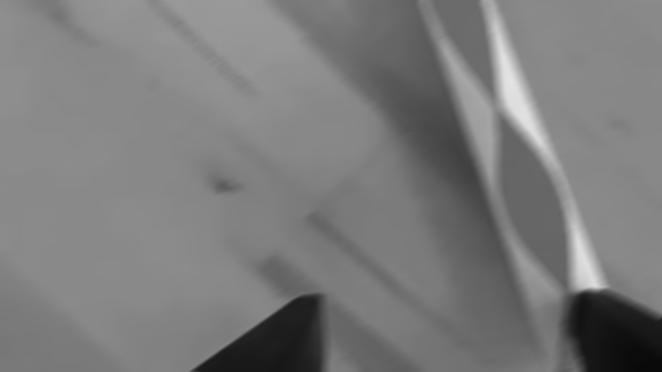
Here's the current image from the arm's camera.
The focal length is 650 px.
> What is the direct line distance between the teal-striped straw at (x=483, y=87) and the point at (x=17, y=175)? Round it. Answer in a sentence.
The 3D distance between the teal-striped straw at (x=483, y=87) and the point at (x=17, y=175) comes to 10 centimetres.
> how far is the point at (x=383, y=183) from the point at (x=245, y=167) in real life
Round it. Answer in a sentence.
The point at (x=383, y=183) lies at a distance from the point at (x=245, y=167) of about 3 centimetres.
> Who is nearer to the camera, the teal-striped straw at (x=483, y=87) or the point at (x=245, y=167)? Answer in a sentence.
Checking the teal-striped straw at (x=483, y=87) against the point at (x=245, y=167), the one with less depth is the teal-striped straw at (x=483, y=87).
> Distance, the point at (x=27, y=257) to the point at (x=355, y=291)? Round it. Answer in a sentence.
The actual distance between the point at (x=27, y=257) and the point at (x=355, y=291) is close to 8 centimetres.
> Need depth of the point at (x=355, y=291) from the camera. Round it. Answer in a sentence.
In camera coordinates, the point at (x=355, y=291) has a depth of 13 centimetres.
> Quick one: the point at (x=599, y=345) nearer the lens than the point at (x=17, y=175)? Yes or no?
Yes.
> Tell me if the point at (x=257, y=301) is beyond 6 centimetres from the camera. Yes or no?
Yes.
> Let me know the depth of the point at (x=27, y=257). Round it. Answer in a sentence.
The depth of the point at (x=27, y=257) is 15 centimetres.
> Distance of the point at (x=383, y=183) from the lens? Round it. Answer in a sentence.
The point at (x=383, y=183) has a depth from the camera of 12 centimetres.
